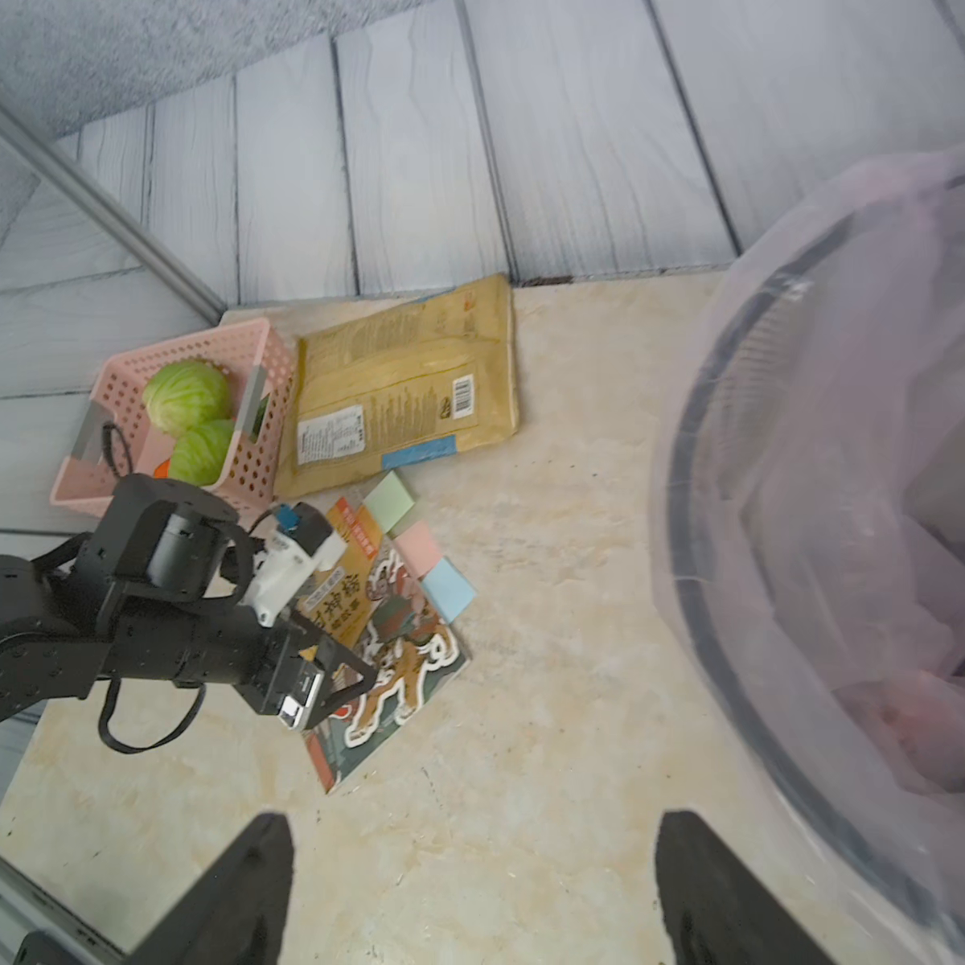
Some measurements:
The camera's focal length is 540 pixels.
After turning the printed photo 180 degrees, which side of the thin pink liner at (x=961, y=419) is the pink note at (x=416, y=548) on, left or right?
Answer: right
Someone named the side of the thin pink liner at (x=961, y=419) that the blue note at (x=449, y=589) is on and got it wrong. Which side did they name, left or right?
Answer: right
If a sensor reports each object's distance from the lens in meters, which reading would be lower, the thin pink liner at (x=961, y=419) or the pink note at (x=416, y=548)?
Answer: the thin pink liner
